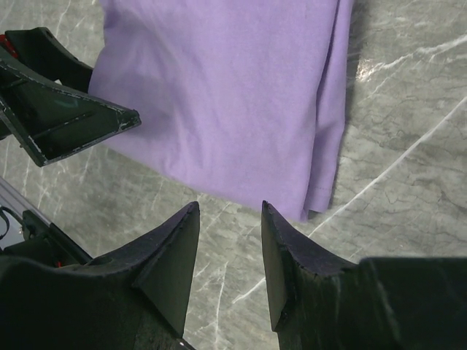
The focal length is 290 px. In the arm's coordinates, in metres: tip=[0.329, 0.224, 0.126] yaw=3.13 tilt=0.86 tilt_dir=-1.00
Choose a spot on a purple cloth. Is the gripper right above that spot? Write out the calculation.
Purple cloth: at (234, 84)
Going straight down, the gripper lands at: (296, 179)
Offset right in the picture ≈ -0.056 m
Offset up in the picture ≈ 0.074 m
Picture right, in the arm's axes = (cos(yaw), sin(yaw)) = (cos(3.13), sin(3.13)) = (-1.000, 0.012)
Picture up, in the arm's axes = (-sin(yaw), cos(yaw)) = (-0.012, -1.000)
Move = offset right × picture right + offset up × picture up = -0.056 × (-1.000, 0.012) + 0.074 × (-0.012, -1.000) = (0.055, -0.075) m
Goal = tip + move = (0.329, 0.224) + (0.055, -0.075) = (0.384, 0.149) m
Length of the move = √(0.055² + (-0.075)²) = 0.093 m
Lined up (within 0.02 m)? 0.093 ≥ 0.02, so no
